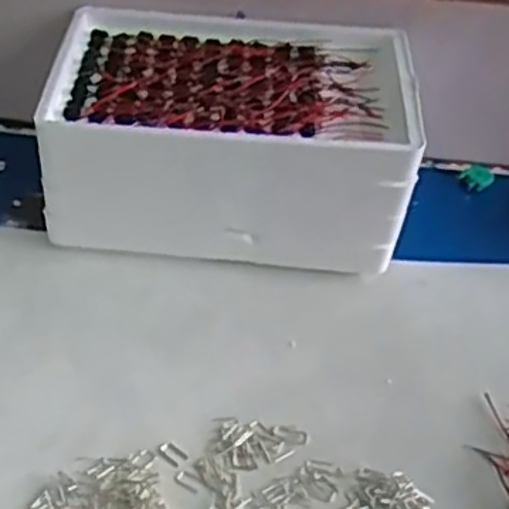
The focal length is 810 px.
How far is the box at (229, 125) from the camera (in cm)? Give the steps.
Edges: (35, 125), (423, 155)
Actual size ≈ 27.5 cm
Size in the image = √((423 − 35)² + (155 − 125)²) = 389 px
Distance = focal length × actual size / size in the image = 810 × 27.5 / 389 = 57.3 cm
